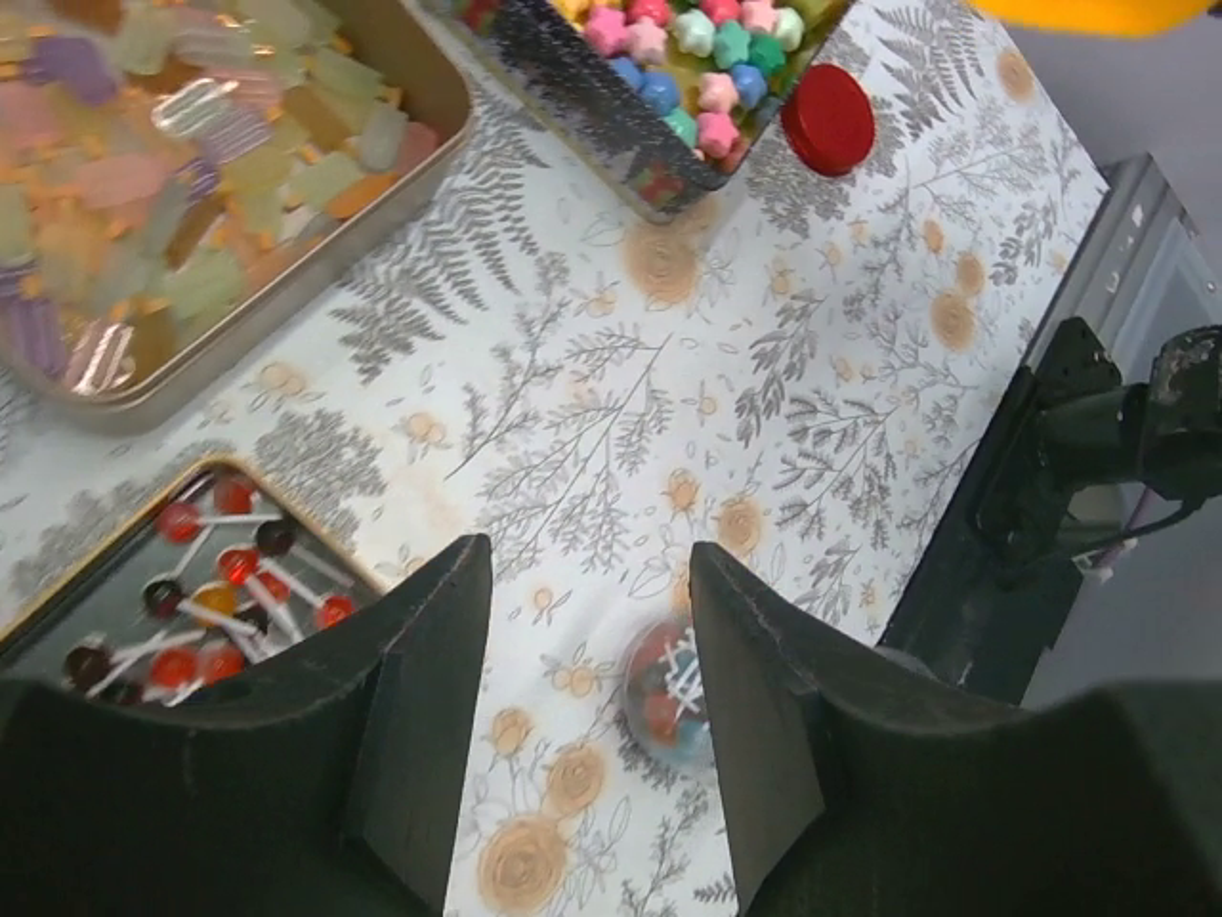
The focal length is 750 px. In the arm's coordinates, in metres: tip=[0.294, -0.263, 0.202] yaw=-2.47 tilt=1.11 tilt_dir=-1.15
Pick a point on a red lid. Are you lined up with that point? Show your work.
Red lid: pixel (829, 115)
Where the gripper would land if lowered vertically: (392, 575)
Offset right in the picture ≈ 0.230 m
Offset up in the picture ≈ 0.269 m
Picture right, in the arm's axes = (cos(yaw), sin(yaw)) = (cos(-2.47), sin(-2.47)) = (-0.783, -0.622)
Picture up, in the arm's axes = (-sin(yaw), cos(yaw)) = (0.622, -0.783)
Move = offset right × picture right + offset up × picture up = 0.230 × (-0.783, -0.622) + 0.269 × (0.622, -0.783) = (-0.013, -0.354) m
Goal = tip + move = (0.294, -0.263) + (-0.013, -0.354) = (0.281, -0.617) m
Distance to move = √((-0.013)² + (-0.354)²) = 0.354 m
Lined up (within 0.02 m)? 0.354 ≥ 0.02, so no
